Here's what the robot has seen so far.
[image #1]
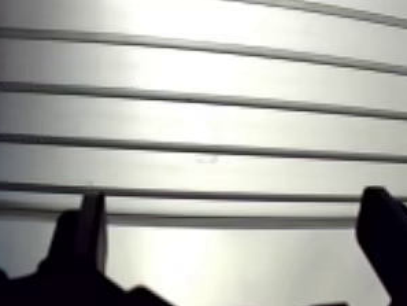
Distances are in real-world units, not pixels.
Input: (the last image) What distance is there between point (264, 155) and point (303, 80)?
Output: Best guess: 8.6 cm.
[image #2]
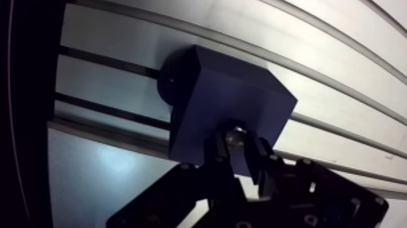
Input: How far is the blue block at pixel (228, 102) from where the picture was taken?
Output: 17.5 cm.
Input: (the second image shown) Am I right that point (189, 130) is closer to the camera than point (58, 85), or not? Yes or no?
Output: yes
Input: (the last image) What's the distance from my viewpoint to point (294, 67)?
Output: It's roughly 24.5 cm from the lens.
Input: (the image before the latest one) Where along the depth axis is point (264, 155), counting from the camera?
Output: About 53.9 cm.
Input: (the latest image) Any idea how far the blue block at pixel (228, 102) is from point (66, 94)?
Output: It's about 17.0 cm.
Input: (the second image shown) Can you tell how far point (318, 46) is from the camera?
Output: Roughly 23.0 cm from the viewpoint.
